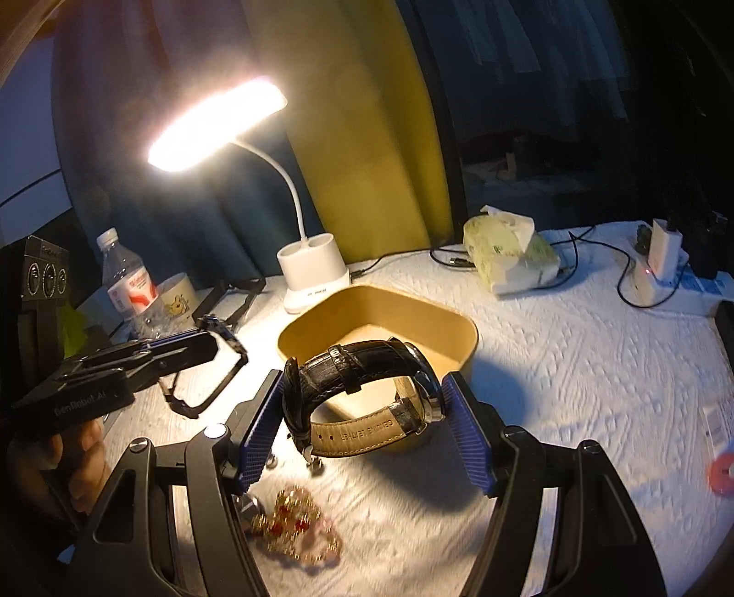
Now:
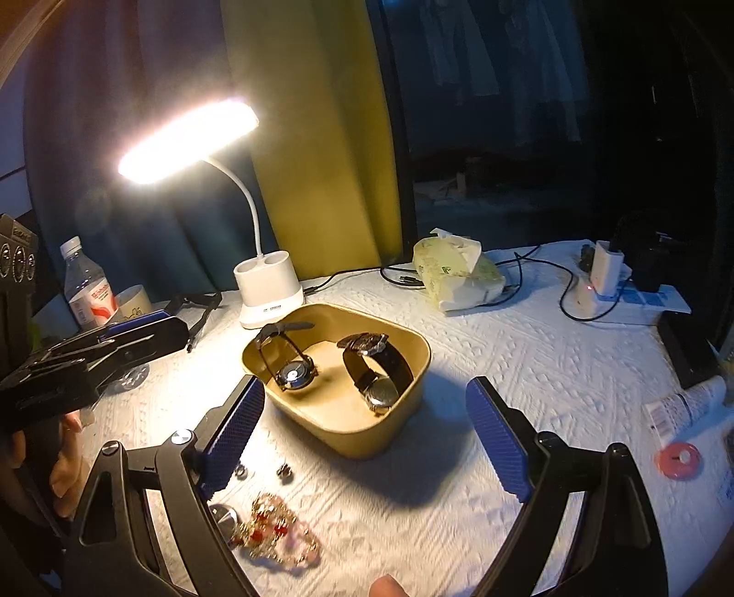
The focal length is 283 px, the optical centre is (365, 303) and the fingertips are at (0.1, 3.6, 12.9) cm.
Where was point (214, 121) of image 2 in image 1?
[240, 102]
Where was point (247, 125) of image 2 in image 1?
[274, 105]
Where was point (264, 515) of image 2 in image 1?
[287, 508]
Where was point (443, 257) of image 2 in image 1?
[494, 236]
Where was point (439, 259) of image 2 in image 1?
[490, 237]
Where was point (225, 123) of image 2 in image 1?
[251, 104]
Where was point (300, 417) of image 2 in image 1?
[332, 407]
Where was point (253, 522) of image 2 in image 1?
[275, 515]
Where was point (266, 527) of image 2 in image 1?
[288, 521]
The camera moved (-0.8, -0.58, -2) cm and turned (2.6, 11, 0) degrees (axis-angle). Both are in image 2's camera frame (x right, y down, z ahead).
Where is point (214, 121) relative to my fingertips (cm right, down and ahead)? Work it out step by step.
Same point in image 1: (240, 102)
Lens distortion: too large to triangulate
Depth: about 18.7 cm
Right of the camera: about -13.5 cm
Down from the camera: about -16.3 cm
Offset = (right, down, depth) - fingertips = (-13.5, -16.3, 18.7) - (0.1, 3.6, 12.9) = (-13.6, -19.9, 5.8) cm
Between the fingers? no
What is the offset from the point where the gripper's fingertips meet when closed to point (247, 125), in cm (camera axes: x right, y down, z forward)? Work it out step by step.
Same point in image 1: (274, 105)
Lens distortion: too large to triangulate
Depth: about 21.0 cm
Right of the camera: about -11.2 cm
Down from the camera: about -16.8 cm
Offset = (right, down, depth) - fingertips = (-11.2, -16.8, 21.0) - (0.1, 3.6, 12.9) = (-11.3, -20.4, 8.1) cm
Between the fingers? no
